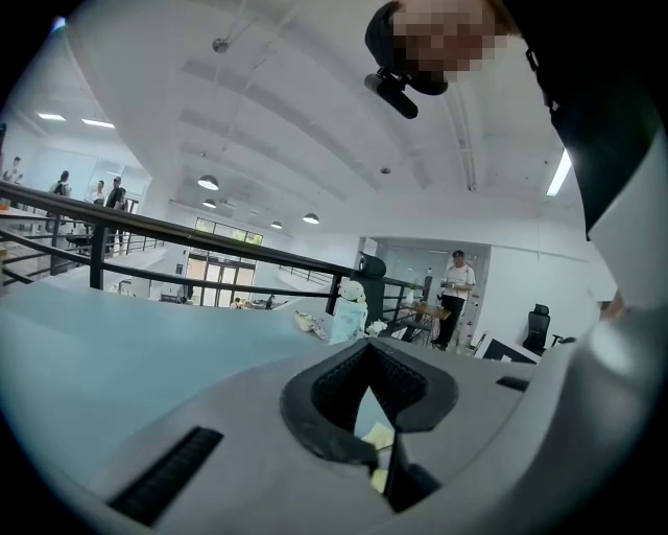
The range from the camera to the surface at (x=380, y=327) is 1.0 meters.
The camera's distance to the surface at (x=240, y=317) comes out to 0.5 meters.
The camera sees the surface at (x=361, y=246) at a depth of 5.1 meters.
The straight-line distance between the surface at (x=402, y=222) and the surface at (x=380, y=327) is 3.9 meters.
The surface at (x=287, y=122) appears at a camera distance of 2.7 meters.
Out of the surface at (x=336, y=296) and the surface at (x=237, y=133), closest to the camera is the surface at (x=336, y=296).
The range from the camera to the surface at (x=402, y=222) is 4.2 meters.
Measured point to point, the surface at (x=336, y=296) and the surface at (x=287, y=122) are 3.8 meters apart.
